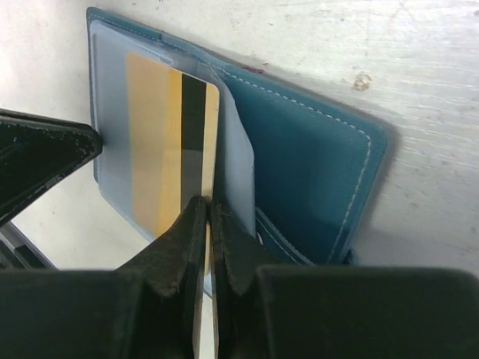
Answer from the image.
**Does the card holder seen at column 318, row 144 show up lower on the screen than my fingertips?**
No.

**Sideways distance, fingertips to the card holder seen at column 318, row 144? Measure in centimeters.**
Estimate: 3.5cm right.

